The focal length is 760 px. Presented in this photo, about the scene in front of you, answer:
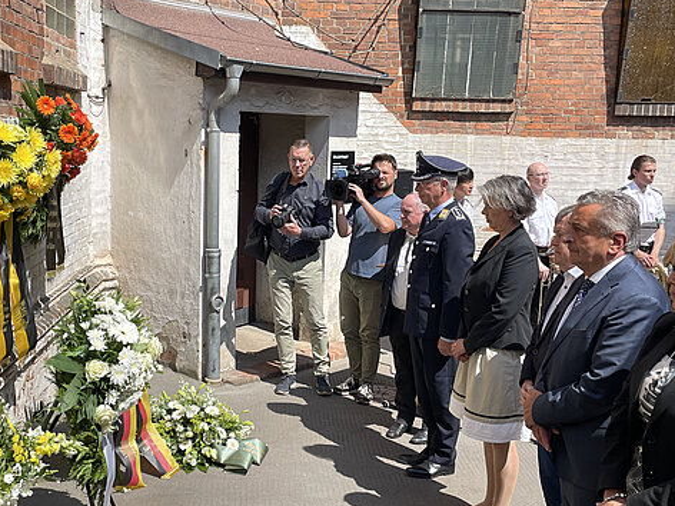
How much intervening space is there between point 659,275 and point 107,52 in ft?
15.6

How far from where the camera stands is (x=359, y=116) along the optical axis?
8.80 m

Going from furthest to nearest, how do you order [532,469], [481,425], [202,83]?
[202,83]
[532,469]
[481,425]

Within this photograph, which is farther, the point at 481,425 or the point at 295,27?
the point at 295,27

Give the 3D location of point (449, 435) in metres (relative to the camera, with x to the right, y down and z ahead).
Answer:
(0.72, 1.17, 4.93)

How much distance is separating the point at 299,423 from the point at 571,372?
306cm

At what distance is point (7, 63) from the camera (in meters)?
4.12

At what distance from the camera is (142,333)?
142 inches

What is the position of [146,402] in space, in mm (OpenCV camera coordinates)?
(-985, 771, 3865)

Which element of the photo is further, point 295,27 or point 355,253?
point 295,27

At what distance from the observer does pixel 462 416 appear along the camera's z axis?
4.21 metres

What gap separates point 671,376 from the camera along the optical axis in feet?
8.46

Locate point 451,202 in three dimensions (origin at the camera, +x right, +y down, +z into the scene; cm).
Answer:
(72, -32, 494)

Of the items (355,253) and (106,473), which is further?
(355,253)

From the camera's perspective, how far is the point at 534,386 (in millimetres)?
3422

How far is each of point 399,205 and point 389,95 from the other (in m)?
3.15

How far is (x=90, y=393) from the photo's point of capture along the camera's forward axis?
3327 millimetres

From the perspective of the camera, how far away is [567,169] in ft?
30.1

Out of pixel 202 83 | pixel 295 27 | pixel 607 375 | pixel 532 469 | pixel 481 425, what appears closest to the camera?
pixel 607 375

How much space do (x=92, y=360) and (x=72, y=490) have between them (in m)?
1.58

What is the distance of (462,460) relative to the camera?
5231 millimetres

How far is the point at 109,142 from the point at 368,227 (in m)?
2.52

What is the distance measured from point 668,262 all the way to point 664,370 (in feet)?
1.20
